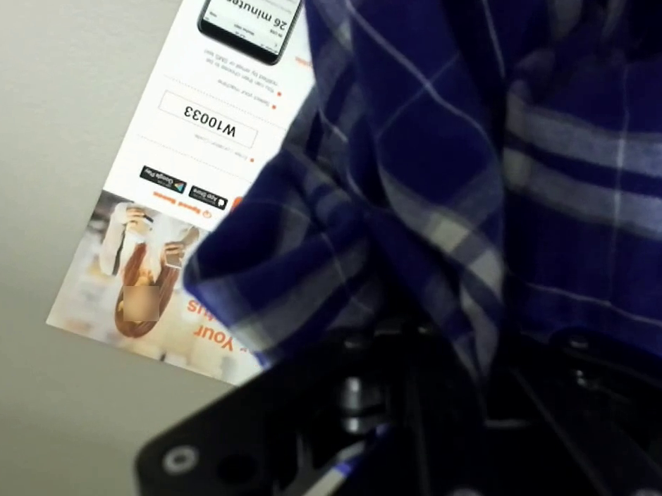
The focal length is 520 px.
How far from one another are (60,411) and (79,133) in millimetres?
385

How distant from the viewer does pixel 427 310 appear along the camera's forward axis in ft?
0.405

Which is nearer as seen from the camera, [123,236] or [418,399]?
[418,399]

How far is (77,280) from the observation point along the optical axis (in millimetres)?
717

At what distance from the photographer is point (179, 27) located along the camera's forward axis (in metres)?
0.737

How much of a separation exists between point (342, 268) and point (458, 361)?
4.1 cm

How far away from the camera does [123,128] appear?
728mm

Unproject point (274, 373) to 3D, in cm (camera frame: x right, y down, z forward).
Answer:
(-1.2, 2.6, 10.8)

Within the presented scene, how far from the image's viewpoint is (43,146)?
0.708 metres

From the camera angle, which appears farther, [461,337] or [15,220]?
[15,220]

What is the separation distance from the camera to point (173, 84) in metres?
0.739

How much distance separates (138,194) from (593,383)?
710 mm

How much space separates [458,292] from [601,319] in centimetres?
3.7

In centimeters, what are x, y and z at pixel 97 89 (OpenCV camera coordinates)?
(-32.4, -22.1, 72.0)

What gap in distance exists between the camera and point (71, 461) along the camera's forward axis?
72.3 centimetres

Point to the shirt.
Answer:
(434, 134)

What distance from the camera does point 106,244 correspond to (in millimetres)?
724
